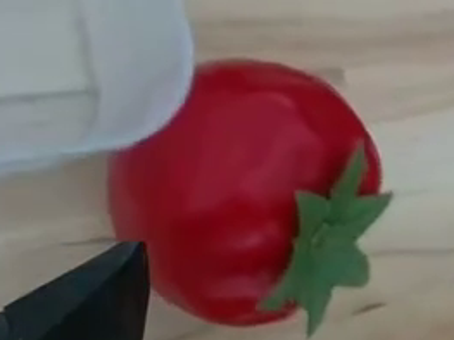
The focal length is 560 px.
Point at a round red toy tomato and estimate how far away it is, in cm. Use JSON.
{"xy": [244, 190], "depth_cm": 12.3}
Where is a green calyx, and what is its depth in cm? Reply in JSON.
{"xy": [328, 263], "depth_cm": 12.8}
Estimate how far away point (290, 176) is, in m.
0.13
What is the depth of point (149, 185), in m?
0.13
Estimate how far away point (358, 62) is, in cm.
21.0
